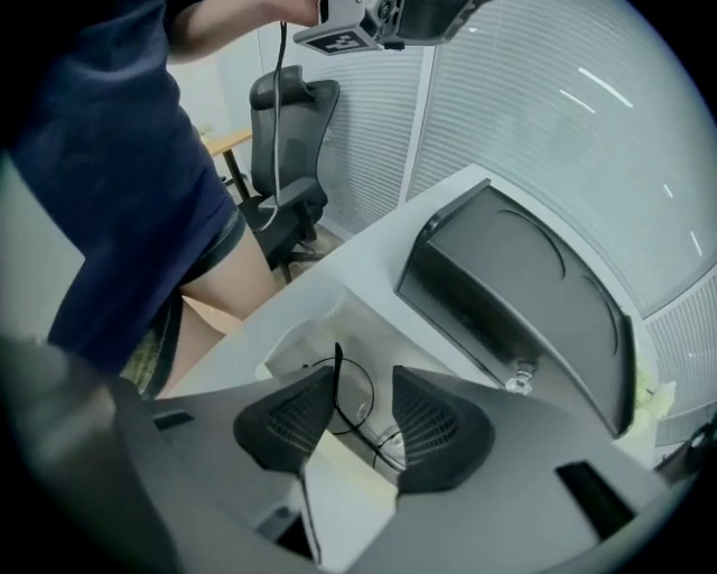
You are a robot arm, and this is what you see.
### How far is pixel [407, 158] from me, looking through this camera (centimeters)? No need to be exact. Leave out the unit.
55

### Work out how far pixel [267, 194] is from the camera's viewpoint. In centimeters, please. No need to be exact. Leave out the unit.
76

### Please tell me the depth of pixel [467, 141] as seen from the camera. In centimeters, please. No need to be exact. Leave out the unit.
38

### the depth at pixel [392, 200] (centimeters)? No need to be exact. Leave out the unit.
75

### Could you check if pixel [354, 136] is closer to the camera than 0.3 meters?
no

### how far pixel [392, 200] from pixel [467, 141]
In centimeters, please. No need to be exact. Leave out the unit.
41

